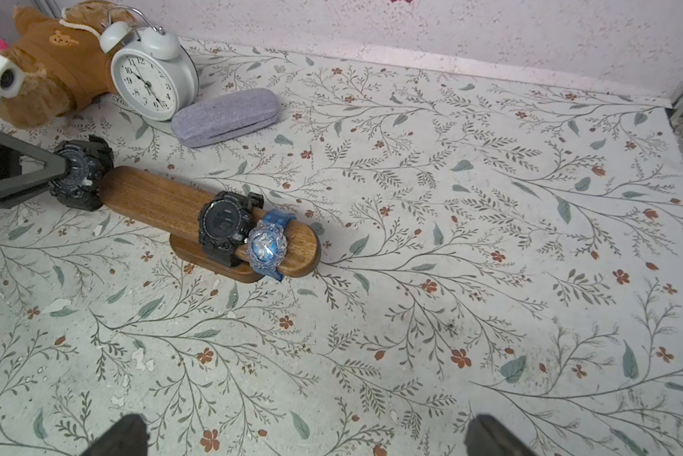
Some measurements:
### To place the blue watch seen at (x=268, y=244) at the wooden stand seen at (x=141, y=195), which direction across the image would it travel, left or right?
a: right b: left
b

### Advancing 50 centimeters: do the gripper fingertips stop short of the blue watch seen at (x=268, y=244)?
a: Yes b: No
b

### Please state how far the blue watch seen at (x=268, y=244) has to travel left/right, up/down and forward/back, in directions relative to the camera, to get to the chunky black watch seen at (x=226, y=215).
a: 4 centimeters to the right, 3 centimeters down, 2 centimeters forward b: 4 centimeters to the left, 3 centimeters up, 2 centimeters forward c: 4 centimeters to the left, 3 centimeters down, 2 centimeters forward d: 4 centimeters to the right, 3 centimeters up, 2 centimeters forward
b

### Quick check: if the gripper pushes 50 centimeters straight ahead, do the fingertips stop short of the wooden stand seen at (x=141, y=195)?
a: Yes b: No
b

